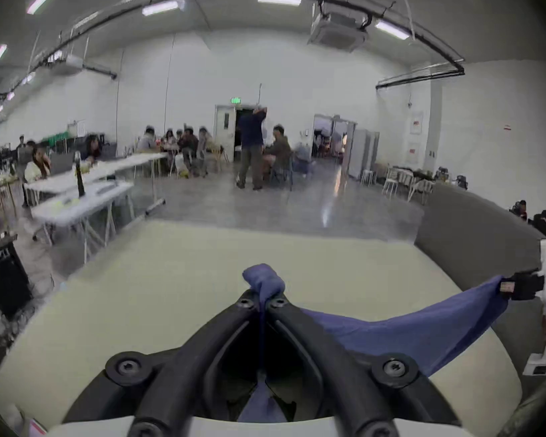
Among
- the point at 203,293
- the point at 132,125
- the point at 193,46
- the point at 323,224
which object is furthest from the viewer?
the point at 132,125

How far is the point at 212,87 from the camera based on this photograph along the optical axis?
531.6 centimetres

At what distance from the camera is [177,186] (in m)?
3.46

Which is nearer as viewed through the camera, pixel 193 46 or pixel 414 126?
pixel 193 46

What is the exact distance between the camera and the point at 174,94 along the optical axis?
5239 mm

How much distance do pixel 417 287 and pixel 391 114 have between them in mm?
8001

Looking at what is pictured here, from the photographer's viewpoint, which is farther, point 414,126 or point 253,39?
point 414,126

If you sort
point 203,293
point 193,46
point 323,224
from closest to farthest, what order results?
point 203,293, point 323,224, point 193,46

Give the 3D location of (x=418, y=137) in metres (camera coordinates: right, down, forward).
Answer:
(5.740, -2.988, 5.559)

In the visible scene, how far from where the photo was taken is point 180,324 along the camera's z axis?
19.84 inches

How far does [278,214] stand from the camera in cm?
280.1

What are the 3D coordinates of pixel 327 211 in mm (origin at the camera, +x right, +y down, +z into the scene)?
(935, -105, 3190)

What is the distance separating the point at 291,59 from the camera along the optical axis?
507.4cm

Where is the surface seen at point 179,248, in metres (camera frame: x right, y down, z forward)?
(-0.466, 0.156, 0.877)

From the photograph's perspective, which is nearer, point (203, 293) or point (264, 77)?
point (203, 293)

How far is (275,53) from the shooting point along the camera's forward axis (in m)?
4.94

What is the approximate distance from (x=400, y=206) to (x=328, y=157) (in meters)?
4.06

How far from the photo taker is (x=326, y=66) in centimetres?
523.2

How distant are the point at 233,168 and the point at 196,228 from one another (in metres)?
4.81

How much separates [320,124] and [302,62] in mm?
2424

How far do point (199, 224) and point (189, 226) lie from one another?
1.18m

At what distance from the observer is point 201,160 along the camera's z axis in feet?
13.28

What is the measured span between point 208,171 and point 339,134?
5.26 meters
